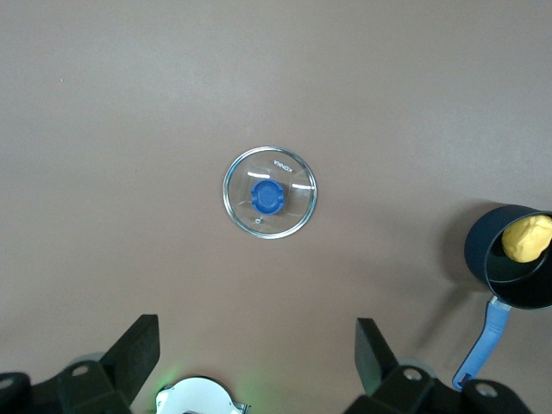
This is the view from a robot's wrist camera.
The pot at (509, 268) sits 622 mm from the camera.
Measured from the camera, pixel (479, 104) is 578 mm away.
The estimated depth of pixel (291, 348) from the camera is 686 mm.
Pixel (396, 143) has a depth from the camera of 597 mm.
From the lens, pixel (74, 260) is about 671 mm away.
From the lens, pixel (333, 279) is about 652 mm away.
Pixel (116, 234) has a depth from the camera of 655 mm.
